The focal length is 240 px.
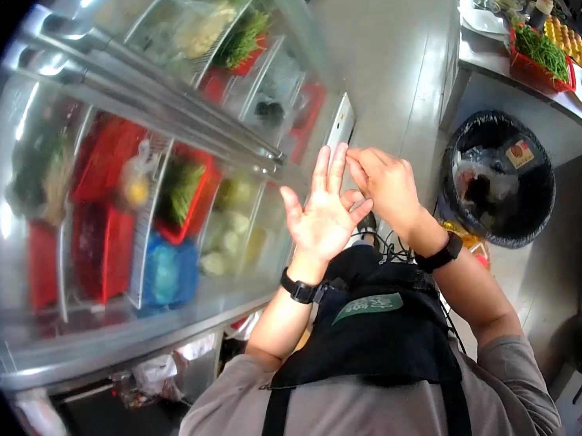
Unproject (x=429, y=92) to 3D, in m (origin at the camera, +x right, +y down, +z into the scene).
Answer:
(0.935, -0.906, 1.334)

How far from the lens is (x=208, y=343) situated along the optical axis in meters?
0.75

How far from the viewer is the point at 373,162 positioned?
0.27 m

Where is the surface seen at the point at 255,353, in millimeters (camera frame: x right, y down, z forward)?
(-67, 224, 359)

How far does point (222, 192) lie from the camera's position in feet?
2.75

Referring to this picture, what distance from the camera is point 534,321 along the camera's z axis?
3.069 ft

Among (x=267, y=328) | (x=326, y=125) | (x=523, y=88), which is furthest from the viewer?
(x=326, y=125)

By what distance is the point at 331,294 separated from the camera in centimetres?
36.5

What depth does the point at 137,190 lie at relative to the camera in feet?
1.62

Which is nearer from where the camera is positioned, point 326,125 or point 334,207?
point 334,207

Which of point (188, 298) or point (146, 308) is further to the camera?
point (188, 298)

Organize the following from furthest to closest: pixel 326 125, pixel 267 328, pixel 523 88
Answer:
pixel 326 125 > pixel 523 88 > pixel 267 328

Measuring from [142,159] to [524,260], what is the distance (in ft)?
6.47

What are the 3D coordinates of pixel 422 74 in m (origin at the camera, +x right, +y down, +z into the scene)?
(0.943, -1.119, 1.408)

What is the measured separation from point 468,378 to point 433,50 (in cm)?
213.1

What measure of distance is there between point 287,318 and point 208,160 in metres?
0.44

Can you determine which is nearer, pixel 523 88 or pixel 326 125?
pixel 523 88

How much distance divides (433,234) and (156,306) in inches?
27.18

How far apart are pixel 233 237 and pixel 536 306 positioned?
200.3 cm

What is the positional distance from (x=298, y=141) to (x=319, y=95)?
272 millimetres

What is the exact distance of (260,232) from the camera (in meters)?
1.01

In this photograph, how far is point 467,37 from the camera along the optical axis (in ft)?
1.80

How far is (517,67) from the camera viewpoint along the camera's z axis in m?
0.43
